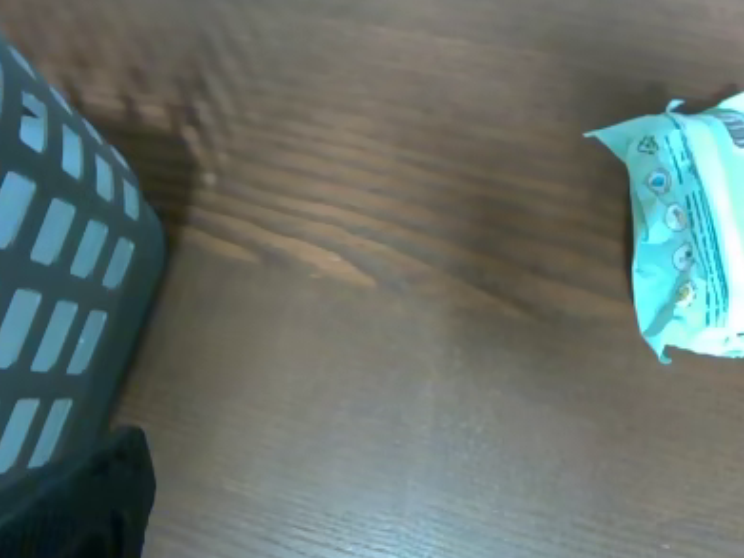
the teal packet at (710, 227) horizontal side vs hand	right
gripper advance to level with the teal packet at (710, 227)	6 inches
